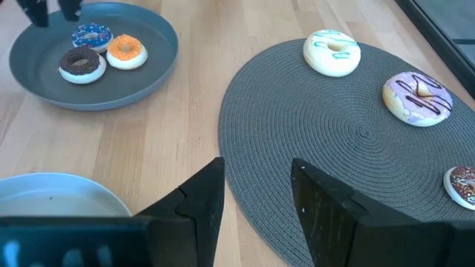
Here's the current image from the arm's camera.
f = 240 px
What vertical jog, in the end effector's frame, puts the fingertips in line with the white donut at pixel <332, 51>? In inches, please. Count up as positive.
1.8
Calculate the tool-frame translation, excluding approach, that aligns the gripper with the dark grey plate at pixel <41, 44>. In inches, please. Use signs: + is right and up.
-10.8, 2.2
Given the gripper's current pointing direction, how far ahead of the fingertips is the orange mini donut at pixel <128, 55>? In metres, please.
0.229
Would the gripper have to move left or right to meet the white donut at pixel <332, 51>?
right
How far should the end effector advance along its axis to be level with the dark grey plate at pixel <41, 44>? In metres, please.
0.243
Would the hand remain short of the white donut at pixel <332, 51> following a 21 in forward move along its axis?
No.
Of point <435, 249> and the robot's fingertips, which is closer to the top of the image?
The robot's fingertips.
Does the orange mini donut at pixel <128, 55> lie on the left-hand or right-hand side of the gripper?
left
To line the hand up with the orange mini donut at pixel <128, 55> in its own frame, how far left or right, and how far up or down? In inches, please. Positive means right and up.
-6.1, 1.7
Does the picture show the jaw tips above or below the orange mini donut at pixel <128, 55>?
Below.
